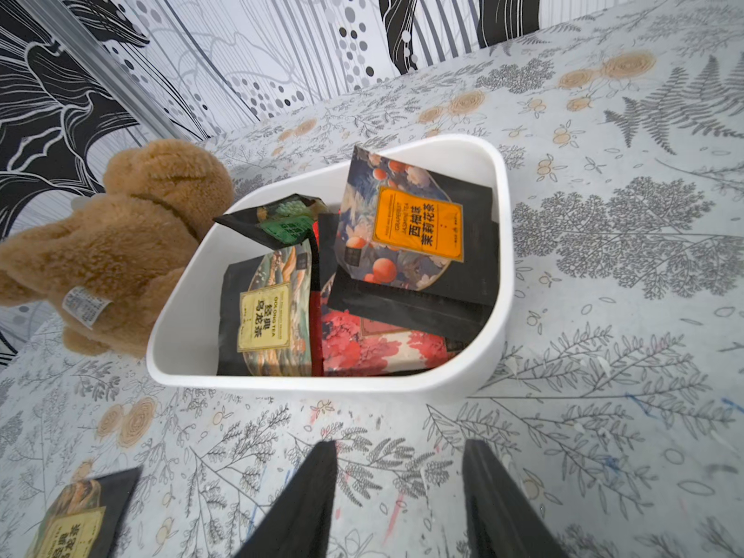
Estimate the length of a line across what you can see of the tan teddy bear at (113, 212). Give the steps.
Actual span ≈ 16.5 cm
Edges: (57, 310), (155, 141)
Apparent span = √((155 - 57)² + (310 - 141)²) = 195 px
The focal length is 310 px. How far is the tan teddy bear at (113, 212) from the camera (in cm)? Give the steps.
Distance = focal length × actual span / apparent span = 310 × 16.5 / 195 = 26.2 cm
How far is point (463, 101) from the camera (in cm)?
34.9
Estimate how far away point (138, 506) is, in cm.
22.4
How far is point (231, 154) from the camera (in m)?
0.542
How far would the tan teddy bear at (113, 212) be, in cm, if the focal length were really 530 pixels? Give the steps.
Distance = focal length × actual span / apparent span = 530 × 16.5 / 195 = 44.8 cm
